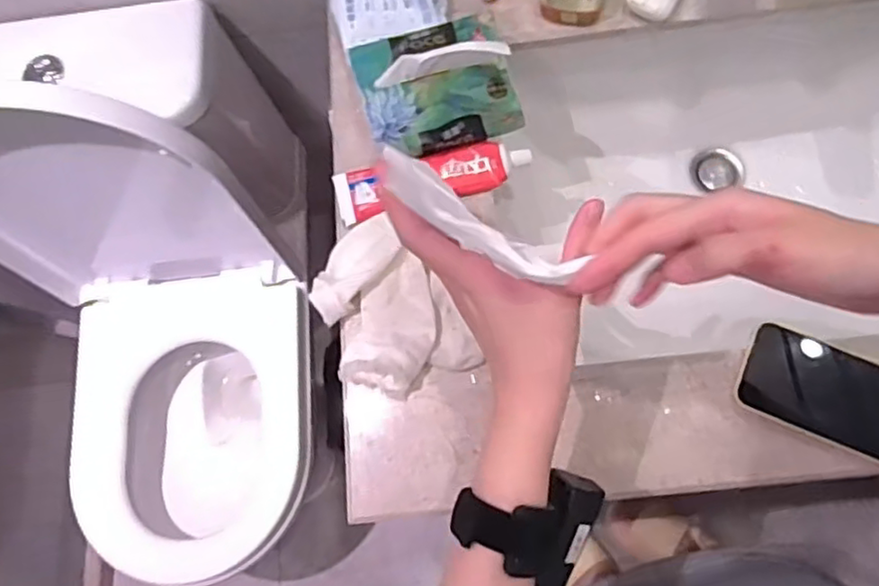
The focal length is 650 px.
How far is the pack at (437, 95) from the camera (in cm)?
55.6
